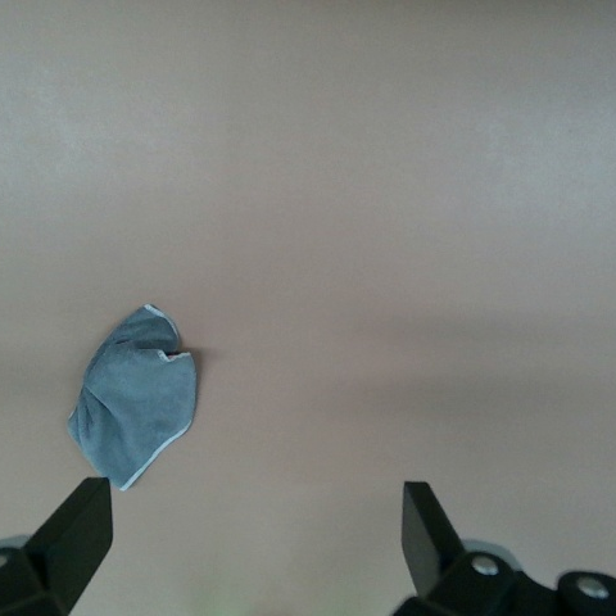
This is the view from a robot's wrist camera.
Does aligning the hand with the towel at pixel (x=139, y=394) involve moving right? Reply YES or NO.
NO
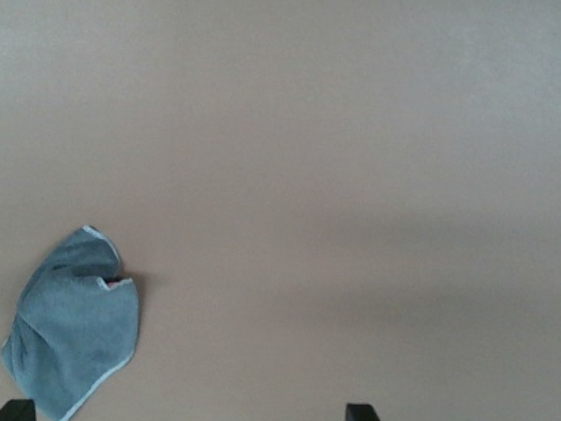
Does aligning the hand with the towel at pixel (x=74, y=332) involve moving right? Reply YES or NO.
NO
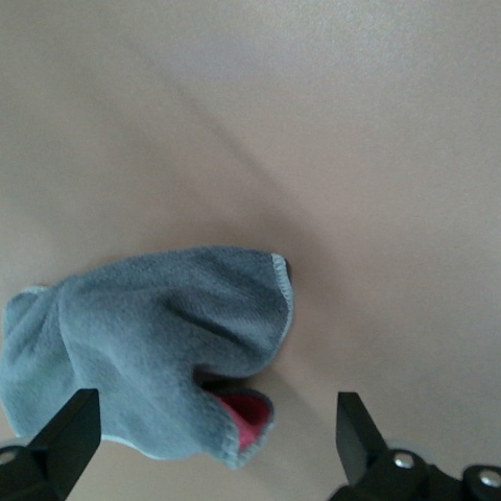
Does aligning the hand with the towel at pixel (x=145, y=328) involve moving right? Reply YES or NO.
NO
